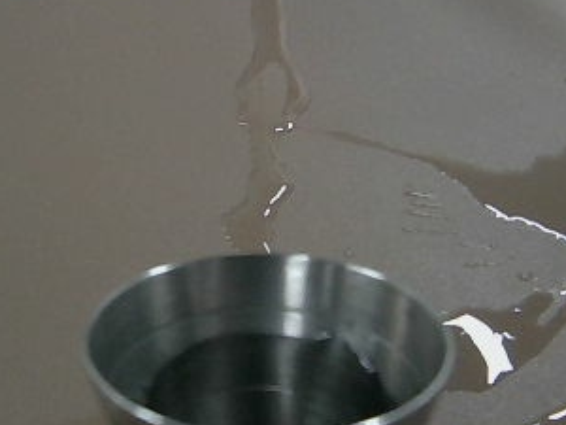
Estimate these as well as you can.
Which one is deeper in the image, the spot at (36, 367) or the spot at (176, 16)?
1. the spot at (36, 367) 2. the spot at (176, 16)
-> 2.
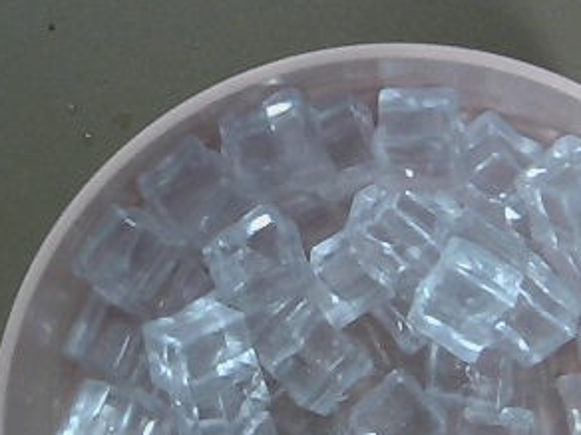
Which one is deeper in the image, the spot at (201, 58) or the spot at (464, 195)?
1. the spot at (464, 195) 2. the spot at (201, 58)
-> 2.
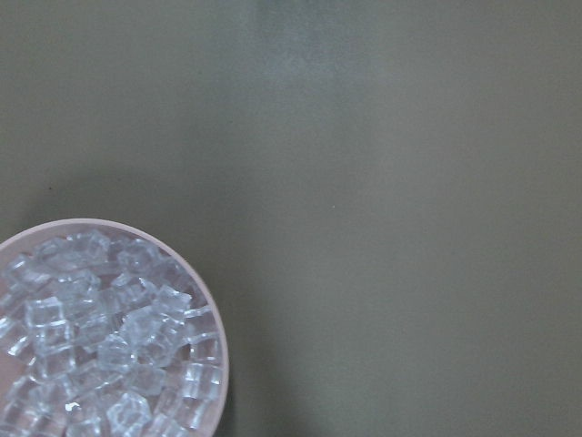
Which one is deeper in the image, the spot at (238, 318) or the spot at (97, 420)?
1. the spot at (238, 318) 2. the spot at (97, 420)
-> 1.
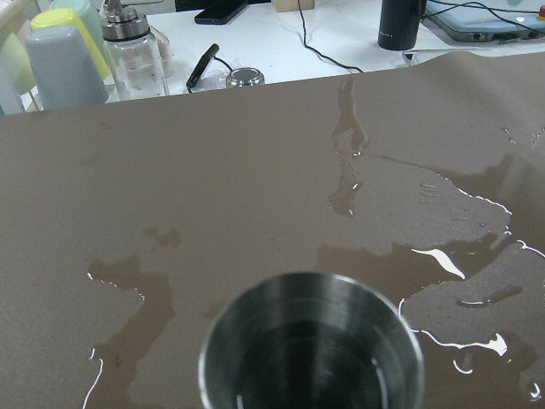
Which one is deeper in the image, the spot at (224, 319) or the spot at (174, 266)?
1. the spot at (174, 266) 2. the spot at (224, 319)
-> 1.
